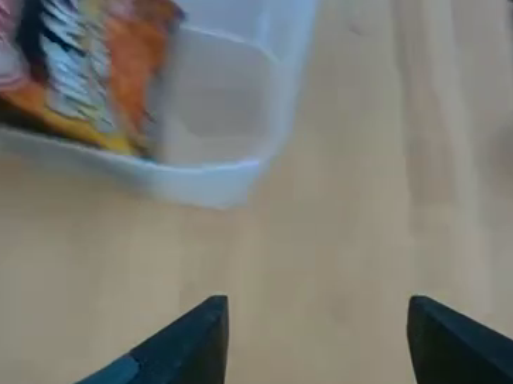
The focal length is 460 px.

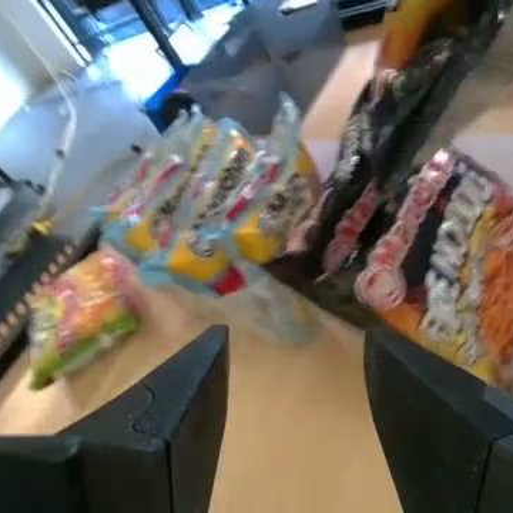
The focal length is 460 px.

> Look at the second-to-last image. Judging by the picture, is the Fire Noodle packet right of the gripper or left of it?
Left.
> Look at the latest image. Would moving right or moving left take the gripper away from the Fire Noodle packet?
Left.
